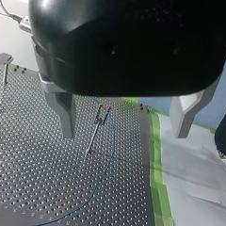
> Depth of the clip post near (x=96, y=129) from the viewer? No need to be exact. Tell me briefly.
Around 82 cm.
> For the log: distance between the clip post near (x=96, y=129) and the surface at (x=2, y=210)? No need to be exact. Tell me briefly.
~33 cm
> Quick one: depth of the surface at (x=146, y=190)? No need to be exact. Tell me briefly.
Its depth is about 80 cm.
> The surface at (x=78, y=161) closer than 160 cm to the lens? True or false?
true
